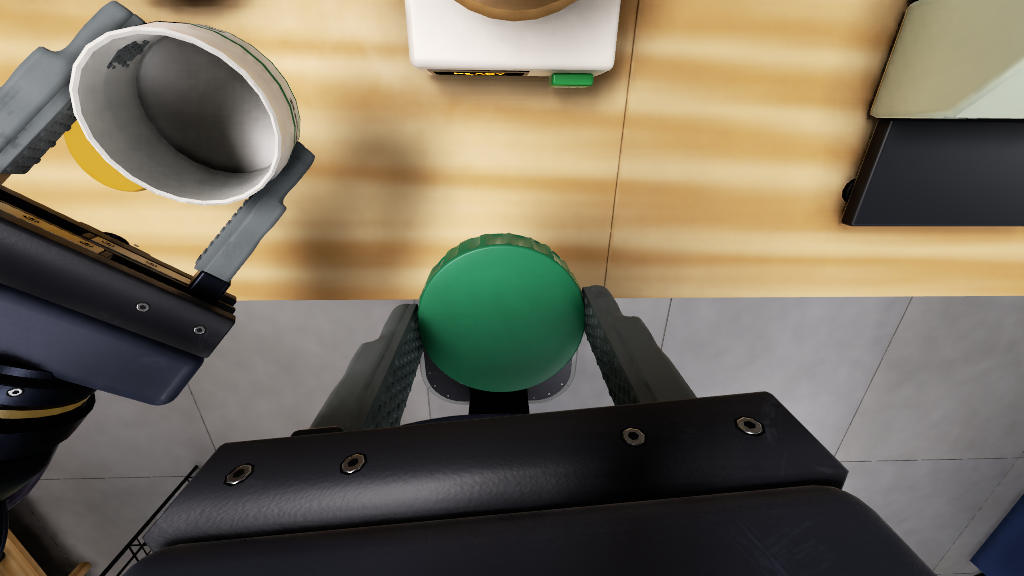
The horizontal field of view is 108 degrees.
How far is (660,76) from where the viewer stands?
0.286 metres

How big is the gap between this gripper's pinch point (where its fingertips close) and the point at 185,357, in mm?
139

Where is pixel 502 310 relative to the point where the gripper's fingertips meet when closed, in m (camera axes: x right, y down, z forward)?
(0.000, -0.003, -0.011)

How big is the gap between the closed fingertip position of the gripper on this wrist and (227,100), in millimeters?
168

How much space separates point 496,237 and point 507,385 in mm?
65

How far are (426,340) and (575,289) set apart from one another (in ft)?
0.211

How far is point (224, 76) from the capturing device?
0.176 m

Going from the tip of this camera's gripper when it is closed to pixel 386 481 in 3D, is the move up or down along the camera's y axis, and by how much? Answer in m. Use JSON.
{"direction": "down", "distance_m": 0.021}

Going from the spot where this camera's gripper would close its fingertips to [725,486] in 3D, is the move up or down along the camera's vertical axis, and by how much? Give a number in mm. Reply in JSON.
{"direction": "down", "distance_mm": 19}

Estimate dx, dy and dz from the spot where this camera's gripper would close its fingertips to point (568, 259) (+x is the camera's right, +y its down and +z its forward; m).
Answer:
(0.056, -0.038, 0.181)

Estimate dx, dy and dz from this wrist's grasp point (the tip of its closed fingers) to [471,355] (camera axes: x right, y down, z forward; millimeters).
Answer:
(-13, 17, -3)

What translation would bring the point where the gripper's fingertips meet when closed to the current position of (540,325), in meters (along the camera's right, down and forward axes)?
(0.016, 0.004, -0.008)

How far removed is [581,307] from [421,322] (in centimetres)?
6.5

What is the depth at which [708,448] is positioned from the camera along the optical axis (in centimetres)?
6.4

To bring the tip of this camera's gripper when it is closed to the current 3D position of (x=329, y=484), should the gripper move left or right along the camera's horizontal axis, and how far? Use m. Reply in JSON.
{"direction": "left", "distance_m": 0.027}

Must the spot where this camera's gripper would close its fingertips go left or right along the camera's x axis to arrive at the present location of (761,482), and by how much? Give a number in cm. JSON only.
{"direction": "right", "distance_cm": 4.3}

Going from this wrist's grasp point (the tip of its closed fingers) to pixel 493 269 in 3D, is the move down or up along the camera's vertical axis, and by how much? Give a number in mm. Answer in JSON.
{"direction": "up", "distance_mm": 19}

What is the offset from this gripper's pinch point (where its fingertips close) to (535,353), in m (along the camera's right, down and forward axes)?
(0.014, 0.016, -0.002)

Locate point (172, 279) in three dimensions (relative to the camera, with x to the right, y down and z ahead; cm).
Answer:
(-15.6, -0.4, 17.4)

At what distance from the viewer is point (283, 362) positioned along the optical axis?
1409 mm
